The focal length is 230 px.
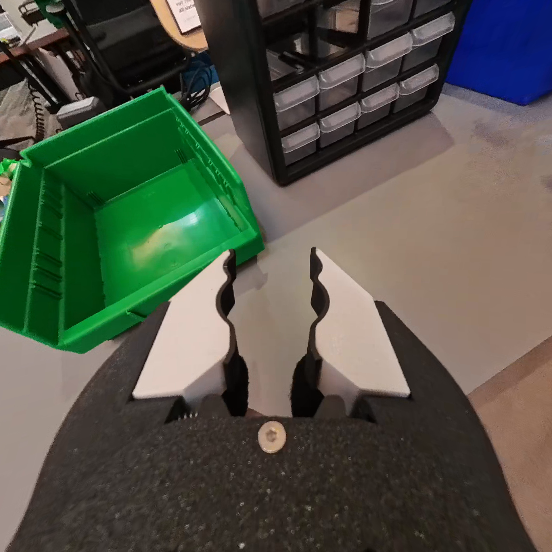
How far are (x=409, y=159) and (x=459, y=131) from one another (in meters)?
0.085

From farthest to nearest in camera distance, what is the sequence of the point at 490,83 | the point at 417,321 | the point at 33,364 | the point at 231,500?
the point at 490,83 → the point at 33,364 → the point at 417,321 → the point at 231,500

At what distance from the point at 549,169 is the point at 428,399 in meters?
0.359

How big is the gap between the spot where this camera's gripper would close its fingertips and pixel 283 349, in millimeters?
101

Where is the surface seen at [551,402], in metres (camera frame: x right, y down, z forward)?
(0.209, 0.096, 0.176)

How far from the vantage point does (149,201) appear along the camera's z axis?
1.211 ft

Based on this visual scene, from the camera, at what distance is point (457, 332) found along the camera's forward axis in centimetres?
19.1

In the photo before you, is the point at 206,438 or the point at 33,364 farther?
the point at 33,364

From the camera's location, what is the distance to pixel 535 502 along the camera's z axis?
0.152m

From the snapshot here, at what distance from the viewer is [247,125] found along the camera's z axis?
0.313 meters

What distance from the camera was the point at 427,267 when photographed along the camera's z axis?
225 mm

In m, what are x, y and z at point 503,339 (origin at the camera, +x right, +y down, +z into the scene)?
(0.179, 0.050, 0.182)

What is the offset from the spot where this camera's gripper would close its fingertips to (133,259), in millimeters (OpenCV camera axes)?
(-189, -8, 155)

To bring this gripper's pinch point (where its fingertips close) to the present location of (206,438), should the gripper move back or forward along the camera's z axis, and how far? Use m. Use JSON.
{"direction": "back", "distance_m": 0.103}

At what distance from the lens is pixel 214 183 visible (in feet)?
0.968

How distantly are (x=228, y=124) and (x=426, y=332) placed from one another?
1.584ft

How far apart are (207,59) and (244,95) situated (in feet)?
7.284

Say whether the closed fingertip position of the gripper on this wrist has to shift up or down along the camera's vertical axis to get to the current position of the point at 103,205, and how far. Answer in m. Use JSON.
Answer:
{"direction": "up", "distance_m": 0.103}

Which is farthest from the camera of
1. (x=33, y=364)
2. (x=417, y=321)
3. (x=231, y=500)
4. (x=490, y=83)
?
(x=490, y=83)

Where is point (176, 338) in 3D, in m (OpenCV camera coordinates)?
(-0.033, 0.021, 0.077)

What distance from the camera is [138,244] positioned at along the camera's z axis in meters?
0.322

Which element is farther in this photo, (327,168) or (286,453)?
(327,168)

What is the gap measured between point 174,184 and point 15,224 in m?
0.203

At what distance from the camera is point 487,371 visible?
6.85 inches

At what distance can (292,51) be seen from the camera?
9.24 inches

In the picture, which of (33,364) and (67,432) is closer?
(67,432)

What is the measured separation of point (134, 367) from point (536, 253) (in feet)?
1.042
